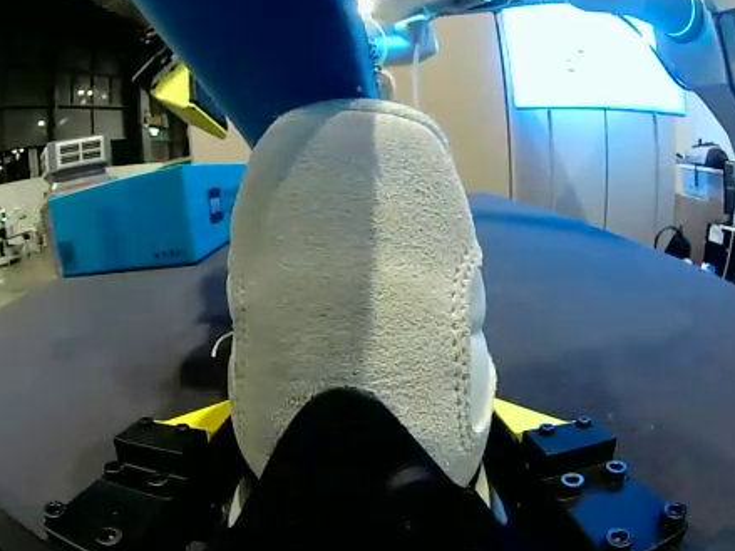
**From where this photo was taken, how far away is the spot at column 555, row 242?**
~44.2 centimetres.

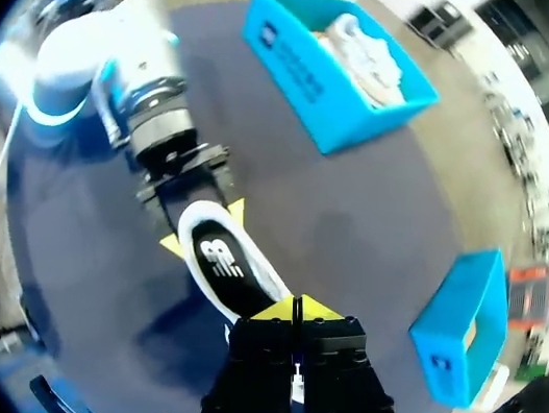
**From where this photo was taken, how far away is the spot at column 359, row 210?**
~37.7 centimetres.

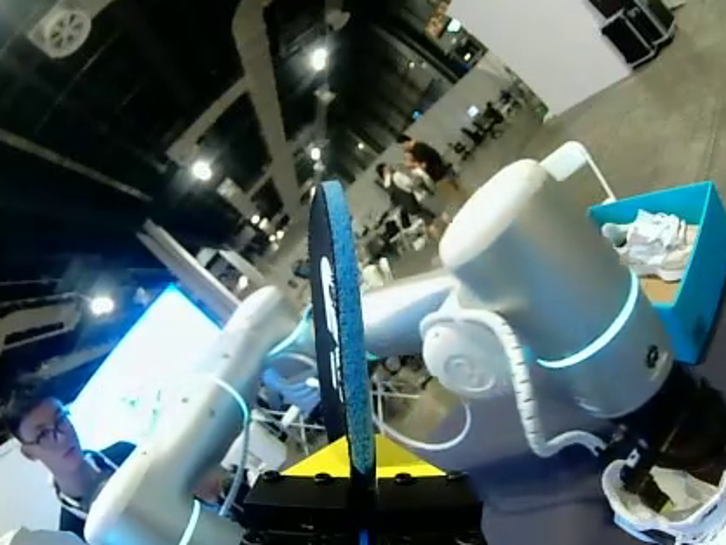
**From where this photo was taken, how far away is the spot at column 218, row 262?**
~684.3 centimetres.

